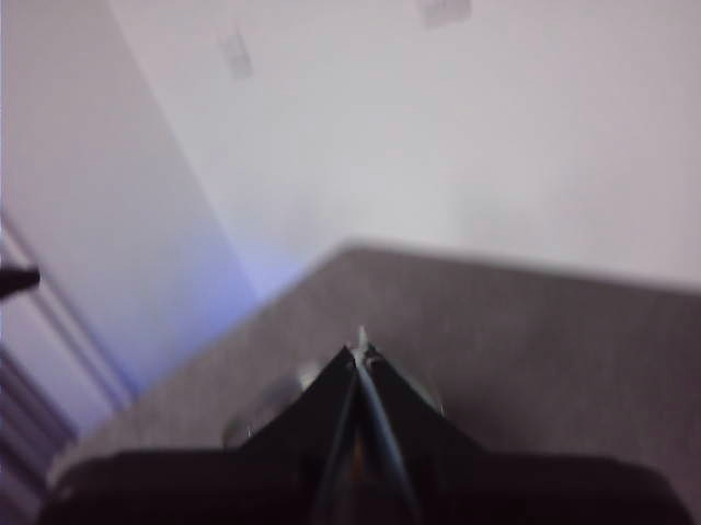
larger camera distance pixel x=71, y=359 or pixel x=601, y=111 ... Pixel x=71, y=359
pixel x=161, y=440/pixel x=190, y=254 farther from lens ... Pixel x=190, y=254
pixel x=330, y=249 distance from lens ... 1.32 m
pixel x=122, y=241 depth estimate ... 1.43 m
